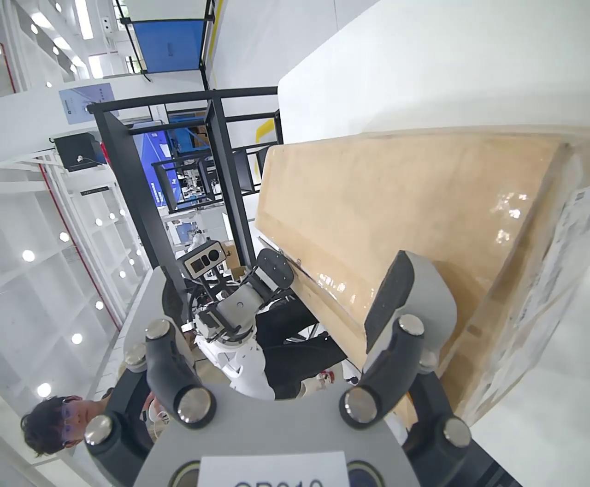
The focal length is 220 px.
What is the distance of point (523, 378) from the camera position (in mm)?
233

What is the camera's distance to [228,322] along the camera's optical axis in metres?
0.28

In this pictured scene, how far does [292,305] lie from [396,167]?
2.954 ft

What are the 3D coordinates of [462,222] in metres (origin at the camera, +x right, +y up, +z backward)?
(0.081, 0.009, -0.102)

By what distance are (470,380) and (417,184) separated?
0.362 ft

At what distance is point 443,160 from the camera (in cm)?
10.5

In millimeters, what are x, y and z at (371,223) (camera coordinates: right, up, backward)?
(53, 11, -144)

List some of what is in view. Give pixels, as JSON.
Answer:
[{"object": "white label", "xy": [564, 244]}]

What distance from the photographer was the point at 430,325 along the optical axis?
2.94 inches

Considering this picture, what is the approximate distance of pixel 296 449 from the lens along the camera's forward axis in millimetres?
48

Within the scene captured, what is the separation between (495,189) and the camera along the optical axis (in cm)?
8.7

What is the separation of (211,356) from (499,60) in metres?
0.53

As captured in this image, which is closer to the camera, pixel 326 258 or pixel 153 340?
pixel 153 340

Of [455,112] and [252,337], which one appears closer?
[455,112]

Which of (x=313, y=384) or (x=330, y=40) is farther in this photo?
(x=313, y=384)

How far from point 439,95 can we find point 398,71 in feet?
0.24

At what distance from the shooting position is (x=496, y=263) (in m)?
0.09

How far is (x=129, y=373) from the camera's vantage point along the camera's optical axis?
7.4cm
